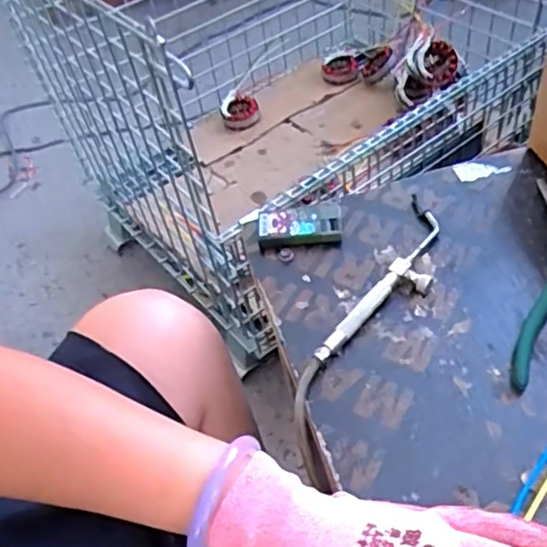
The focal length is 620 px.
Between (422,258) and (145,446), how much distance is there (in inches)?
9.74

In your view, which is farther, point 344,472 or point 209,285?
point 209,285

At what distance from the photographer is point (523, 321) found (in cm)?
41.5

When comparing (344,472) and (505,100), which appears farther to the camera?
(505,100)

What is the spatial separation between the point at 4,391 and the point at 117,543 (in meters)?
0.156

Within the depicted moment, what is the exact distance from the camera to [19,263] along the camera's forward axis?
1.374 meters

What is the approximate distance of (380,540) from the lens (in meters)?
0.281

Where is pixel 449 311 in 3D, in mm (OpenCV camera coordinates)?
(126, 27, 434)

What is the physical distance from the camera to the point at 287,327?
0.445 metres

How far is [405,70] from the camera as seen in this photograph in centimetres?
128.5

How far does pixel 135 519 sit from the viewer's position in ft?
1.078

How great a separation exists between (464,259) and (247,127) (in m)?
0.975

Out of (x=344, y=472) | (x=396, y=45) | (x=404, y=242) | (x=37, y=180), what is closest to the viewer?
(x=344, y=472)

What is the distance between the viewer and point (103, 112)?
1.037m

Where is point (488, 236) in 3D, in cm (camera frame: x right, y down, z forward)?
(16.8, -2.9, 47.4)

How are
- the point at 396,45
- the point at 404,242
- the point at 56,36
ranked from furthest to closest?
1. the point at 396,45
2. the point at 56,36
3. the point at 404,242

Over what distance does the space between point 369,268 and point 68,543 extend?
27.7 cm

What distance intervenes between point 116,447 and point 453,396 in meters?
0.208

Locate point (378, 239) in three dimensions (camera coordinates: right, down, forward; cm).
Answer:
(8.4, -2.7, 48.5)

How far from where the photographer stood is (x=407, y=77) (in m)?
1.288

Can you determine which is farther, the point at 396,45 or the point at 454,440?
the point at 396,45

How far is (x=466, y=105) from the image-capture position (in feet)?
3.191

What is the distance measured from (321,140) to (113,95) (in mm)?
482
